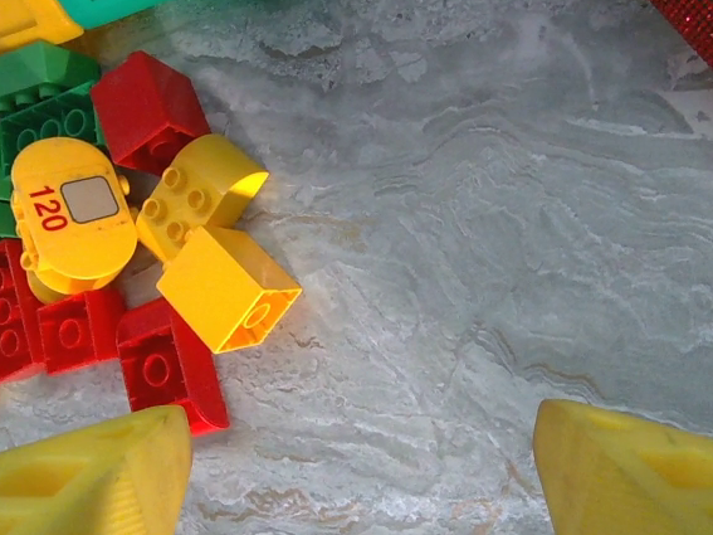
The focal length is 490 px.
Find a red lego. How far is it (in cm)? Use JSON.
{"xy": [150, 113], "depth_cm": 20.0}
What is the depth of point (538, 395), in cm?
17.0
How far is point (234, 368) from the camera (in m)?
0.213
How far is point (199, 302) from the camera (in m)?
0.183
